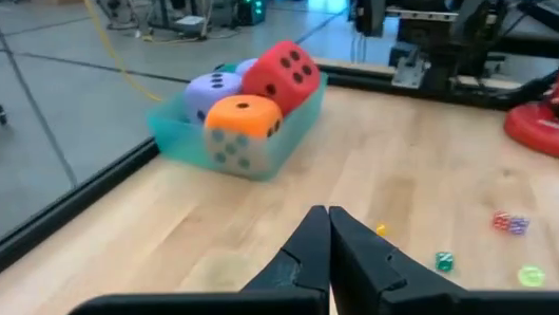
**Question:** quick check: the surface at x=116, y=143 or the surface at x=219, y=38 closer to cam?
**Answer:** Looks like the surface at x=116, y=143.

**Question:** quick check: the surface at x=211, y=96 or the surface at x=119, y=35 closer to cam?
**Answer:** Looks like the surface at x=211, y=96.

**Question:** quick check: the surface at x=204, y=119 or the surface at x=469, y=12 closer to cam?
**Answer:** Looks like the surface at x=469, y=12.

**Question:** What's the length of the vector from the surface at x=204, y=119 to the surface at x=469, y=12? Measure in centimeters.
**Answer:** Estimated: 35.8 centimeters.

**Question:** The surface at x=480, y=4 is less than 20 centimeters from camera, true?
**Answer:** no

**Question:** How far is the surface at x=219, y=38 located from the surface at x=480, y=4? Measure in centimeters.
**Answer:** Roughly 390.8 centimeters in a straight line.

